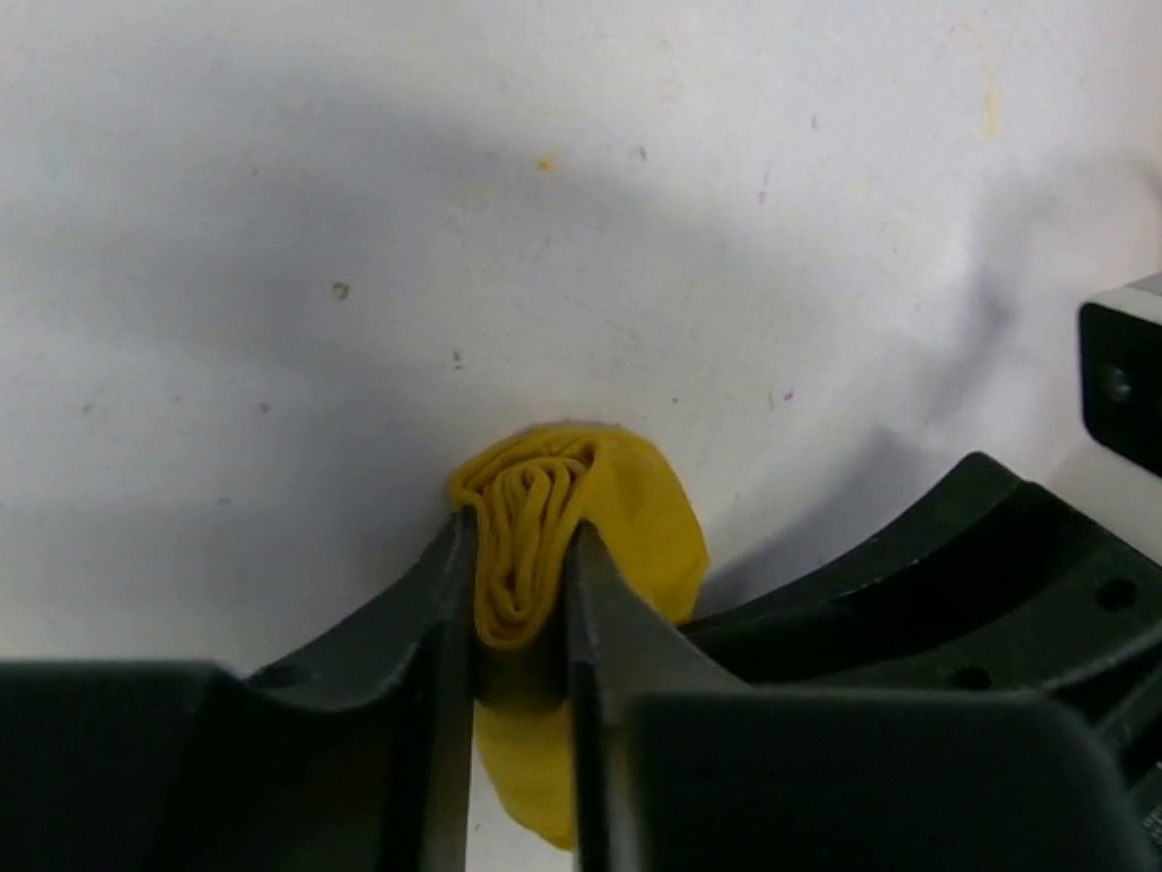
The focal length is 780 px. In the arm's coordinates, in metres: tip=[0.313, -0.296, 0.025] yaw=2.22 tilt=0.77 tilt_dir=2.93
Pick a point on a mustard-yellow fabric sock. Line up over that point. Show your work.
Mustard-yellow fabric sock: at (551, 478)
Spot straight below the gripper: (528, 534)
Error right in the picture ≈ 0.006 m
Error up in the picture ≈ 0.011 m
Picture right, in the arm's axes = (cos(yaw), sin(yaw)) = (cos(2.22), sin(2.22)) = (-0.605, 0.797)
Picture up, in the arm's axes = (-sin(yaw), cos(yaw)) = (-0.797, -0.605)
Move = error right × picture right + error up × picture up = 0.006 × (-0.605, 0.797) + 0.011 × (-0.797, -0.605) = (-0.012, -0.002) m
New position = tip + move = (0.313, -0.296) + (-0.012, -0.002) = (0.301, -0.298) m
Distance to move = √((-0.012)² + (-0.002)²) = 0.012 m
Lined up before the move (within 0.02 m)? 0.012 < 0.02, so yes
